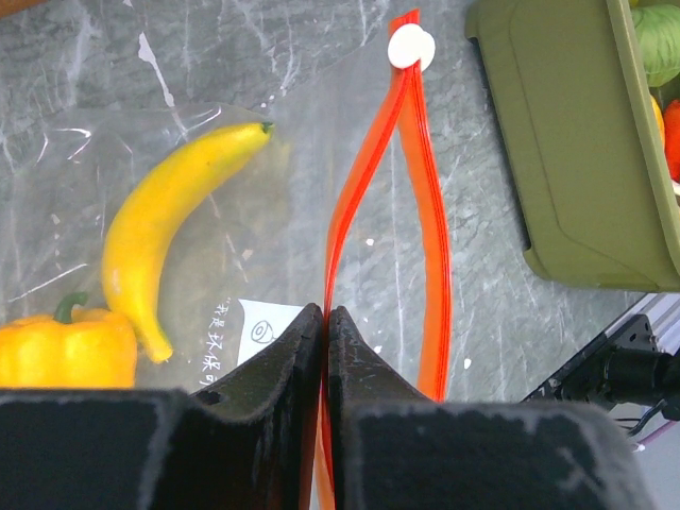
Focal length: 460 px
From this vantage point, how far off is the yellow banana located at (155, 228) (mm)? The depth is 280 mm.
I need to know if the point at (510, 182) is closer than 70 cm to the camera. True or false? true
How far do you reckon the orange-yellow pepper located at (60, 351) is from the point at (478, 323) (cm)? About 36.4 cm, straight-line.
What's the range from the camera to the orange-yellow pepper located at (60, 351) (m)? 0.232 m from the camera.
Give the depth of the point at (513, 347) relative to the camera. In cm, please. I'd say 48.3 cm.
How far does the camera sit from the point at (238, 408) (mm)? That's 71 mm.
